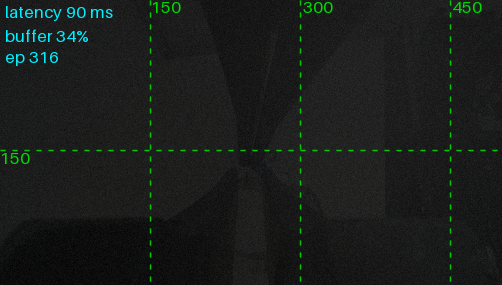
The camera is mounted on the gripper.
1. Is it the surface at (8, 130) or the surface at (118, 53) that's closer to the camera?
the surface at (8, 130)
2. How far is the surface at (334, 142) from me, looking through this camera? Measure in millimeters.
about 420 mm
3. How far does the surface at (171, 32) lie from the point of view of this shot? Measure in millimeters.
about 838 mm
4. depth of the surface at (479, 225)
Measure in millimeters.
about 279 mm
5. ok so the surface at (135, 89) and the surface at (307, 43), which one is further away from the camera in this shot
the surface at (135, 89)
